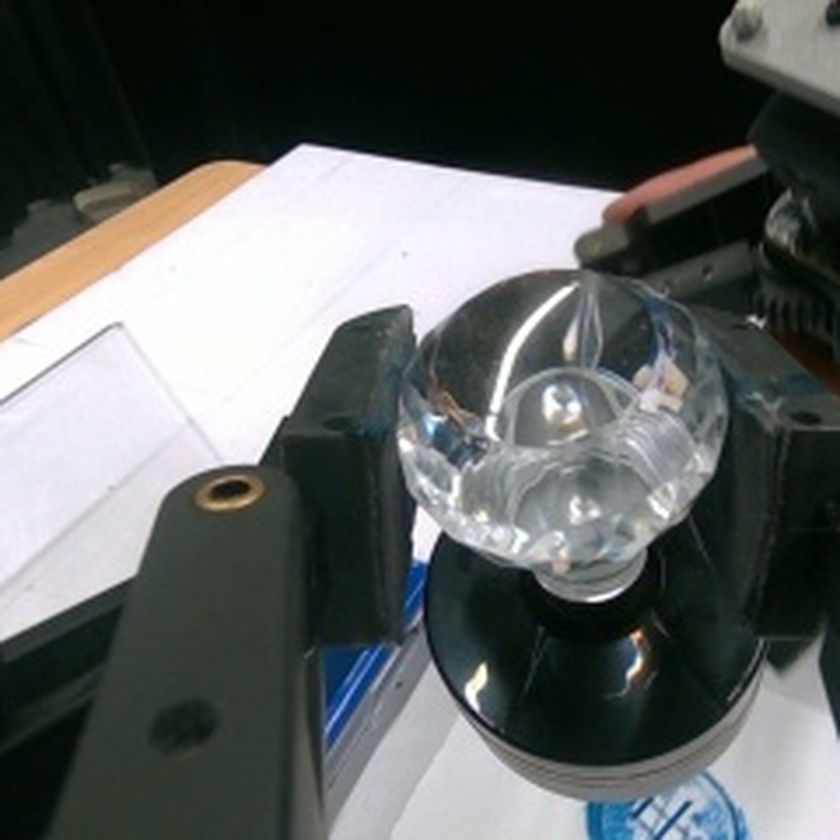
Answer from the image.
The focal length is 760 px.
object width the faceted crystal knob:
0.039 meters.
